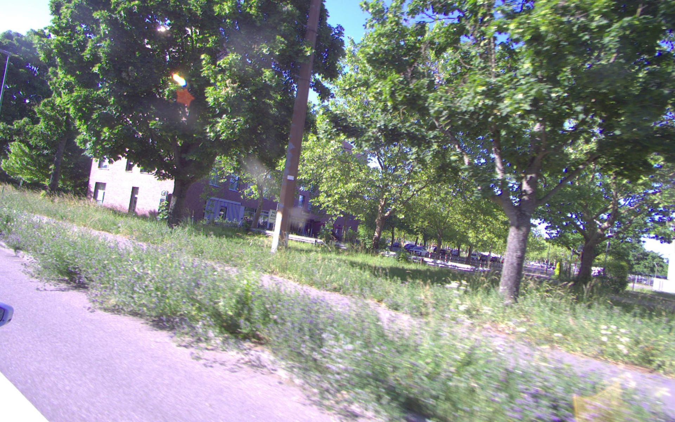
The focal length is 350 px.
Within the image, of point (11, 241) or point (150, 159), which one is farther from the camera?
point (150, 159)

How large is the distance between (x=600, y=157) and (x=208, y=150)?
34.5ft

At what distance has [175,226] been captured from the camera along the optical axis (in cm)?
1352

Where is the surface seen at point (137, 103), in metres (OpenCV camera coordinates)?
(-6.56, -3.65, 11.29)

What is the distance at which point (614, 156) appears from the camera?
747 centimetres

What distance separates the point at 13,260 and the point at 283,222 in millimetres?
6100

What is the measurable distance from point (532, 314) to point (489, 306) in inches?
31.2

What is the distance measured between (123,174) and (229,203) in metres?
12.1

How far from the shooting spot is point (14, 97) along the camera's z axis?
23.9 m

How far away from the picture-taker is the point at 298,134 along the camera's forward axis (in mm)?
10801

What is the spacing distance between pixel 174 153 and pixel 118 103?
318 cm

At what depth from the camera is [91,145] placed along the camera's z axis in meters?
11.1

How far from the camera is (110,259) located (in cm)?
520

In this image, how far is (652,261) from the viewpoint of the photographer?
3106 inches

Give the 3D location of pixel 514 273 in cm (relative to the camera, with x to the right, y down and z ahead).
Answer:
(371, 109, 732)

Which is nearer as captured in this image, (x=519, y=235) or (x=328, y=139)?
(x=519, y=235)

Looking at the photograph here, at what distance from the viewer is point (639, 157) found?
6494 millimetres

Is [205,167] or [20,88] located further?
[20,88]

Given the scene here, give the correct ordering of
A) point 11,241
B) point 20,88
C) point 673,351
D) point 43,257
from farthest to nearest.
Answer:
point 20,88 > point 11,241 > point 43,257 > point 673,351

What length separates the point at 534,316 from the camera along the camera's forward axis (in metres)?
6.99

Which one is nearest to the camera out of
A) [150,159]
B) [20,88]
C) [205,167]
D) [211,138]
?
[211,138]

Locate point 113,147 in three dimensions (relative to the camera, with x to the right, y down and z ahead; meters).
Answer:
(-7.27, -2.26, 11.18)

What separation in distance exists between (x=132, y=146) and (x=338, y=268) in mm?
7718
